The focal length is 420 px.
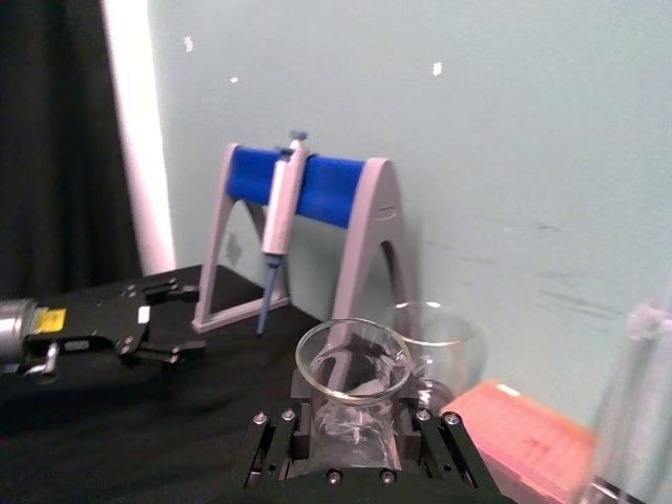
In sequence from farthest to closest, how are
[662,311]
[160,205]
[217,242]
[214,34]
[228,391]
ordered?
[160,205]
[214,34]
[217,242]
[228,391]
[662,311]

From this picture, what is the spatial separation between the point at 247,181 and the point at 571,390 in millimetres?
437

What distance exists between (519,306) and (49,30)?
3.279 ft

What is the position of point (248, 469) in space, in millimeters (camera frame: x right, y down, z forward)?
(-24, 62, 118)

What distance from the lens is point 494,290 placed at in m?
0.421

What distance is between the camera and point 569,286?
1.193 ft

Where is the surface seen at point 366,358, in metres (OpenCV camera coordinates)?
(0.013, 0.042, 0.163)

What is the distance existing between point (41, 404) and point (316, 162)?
404mm

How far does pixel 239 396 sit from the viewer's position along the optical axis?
0.476 meters

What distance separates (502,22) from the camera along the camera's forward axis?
362 millimetres

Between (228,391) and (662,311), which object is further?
(228,391)

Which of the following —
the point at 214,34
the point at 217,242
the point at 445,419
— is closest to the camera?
the point at 445,419

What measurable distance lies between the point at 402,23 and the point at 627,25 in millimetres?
216

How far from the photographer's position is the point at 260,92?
669 millimetres

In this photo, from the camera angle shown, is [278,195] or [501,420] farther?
[278,195]

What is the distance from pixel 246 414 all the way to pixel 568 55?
0.453 metres

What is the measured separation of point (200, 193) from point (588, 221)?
30.80 inches

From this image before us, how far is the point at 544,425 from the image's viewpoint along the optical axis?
363mm

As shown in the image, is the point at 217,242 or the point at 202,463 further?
the point at 217,242

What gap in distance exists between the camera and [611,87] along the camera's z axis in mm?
311

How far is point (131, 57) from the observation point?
93.6 centimetres

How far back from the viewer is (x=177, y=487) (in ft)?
1.167

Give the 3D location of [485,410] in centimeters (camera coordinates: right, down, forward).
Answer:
(14.2, 14.8, 38.4)
